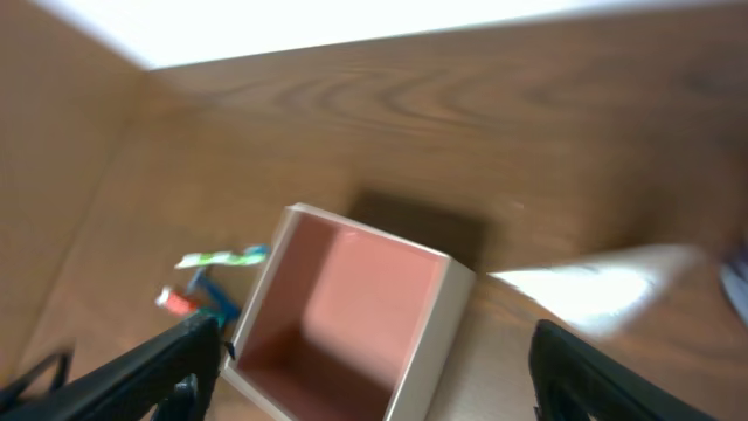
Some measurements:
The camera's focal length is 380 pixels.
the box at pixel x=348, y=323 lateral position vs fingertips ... Left 1.1 inches
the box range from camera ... 17.4 inches
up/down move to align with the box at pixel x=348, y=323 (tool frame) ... Down 9.2 inches
